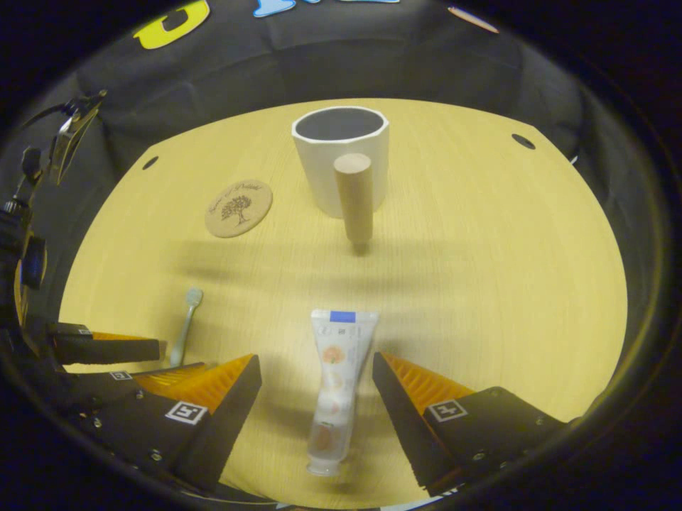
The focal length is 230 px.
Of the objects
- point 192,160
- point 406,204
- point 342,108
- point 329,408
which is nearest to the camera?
point 329,408

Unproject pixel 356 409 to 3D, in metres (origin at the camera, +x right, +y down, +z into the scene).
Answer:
(0.015, 0.129, 0.133)

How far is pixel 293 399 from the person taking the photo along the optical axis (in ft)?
0.46

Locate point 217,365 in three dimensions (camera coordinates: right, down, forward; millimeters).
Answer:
(-105, 108, 155)

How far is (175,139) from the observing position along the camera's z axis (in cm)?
40.3

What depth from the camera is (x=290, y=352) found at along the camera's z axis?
160 mm

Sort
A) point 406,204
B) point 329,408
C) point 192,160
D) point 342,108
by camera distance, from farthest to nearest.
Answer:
point 192,160 > point 406,204 > point 342,108 > point 329,408

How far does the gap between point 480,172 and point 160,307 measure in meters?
0.42

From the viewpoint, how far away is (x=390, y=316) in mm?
167

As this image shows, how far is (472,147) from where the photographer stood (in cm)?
25.4

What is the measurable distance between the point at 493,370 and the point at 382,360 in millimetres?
104

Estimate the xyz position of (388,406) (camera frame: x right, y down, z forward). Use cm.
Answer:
(3.1, 9.8, 10.3)

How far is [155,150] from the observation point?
40.6cm

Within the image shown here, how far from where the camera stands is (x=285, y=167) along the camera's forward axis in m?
0.27

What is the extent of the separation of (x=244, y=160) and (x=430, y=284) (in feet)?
0.99

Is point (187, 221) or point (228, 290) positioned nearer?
point (228, 290)

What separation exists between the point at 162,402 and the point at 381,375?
127 mm

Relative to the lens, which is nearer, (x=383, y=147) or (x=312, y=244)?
(x=383, y=147)

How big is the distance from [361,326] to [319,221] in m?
0.12

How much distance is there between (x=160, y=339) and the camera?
168mm

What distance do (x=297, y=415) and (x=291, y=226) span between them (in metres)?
0.19

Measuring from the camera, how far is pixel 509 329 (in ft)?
0.48
